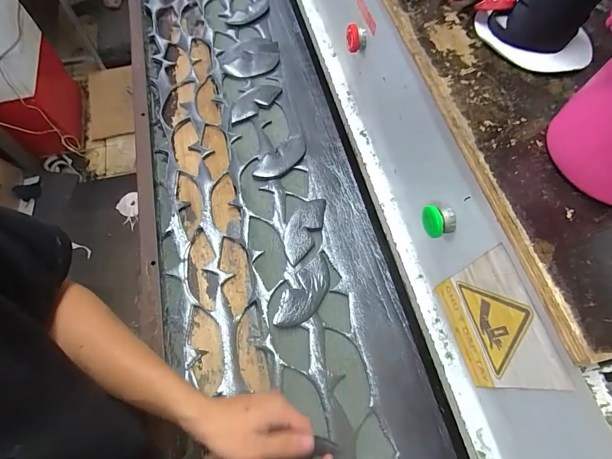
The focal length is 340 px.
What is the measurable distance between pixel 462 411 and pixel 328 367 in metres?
0.194

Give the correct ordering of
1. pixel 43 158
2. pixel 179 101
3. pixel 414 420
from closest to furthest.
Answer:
pixel 414 420
pixel 179 101
pixel 43 158

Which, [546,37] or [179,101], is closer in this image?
[546,37]

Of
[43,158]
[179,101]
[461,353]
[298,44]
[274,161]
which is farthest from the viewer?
[43,158]

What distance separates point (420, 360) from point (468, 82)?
395 mm

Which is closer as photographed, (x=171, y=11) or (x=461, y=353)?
(x=461, y=353)

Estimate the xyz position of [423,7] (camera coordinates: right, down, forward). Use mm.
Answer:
(142, -268, 410)

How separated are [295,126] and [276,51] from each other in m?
0.240

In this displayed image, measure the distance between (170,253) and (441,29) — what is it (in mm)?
533

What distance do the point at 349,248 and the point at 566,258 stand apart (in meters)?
0.363

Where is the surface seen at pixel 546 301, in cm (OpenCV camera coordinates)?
(19.1, 5.7, 26.9)

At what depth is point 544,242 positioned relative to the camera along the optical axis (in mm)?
279

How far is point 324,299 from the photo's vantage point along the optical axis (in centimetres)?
57.5

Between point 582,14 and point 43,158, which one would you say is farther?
point 43,158

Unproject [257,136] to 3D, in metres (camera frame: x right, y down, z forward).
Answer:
(-0.104, -0.201, 0.730)

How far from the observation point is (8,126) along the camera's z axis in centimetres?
171.6

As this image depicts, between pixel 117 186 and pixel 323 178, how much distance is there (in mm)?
1676

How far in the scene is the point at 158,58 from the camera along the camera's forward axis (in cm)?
85.0

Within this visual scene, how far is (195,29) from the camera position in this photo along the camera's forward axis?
0.894 meters

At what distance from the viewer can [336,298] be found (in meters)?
0.576

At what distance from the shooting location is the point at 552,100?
0.359 metres

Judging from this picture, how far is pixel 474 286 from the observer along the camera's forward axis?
0.373 metres

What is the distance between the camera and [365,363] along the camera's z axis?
1.743ft
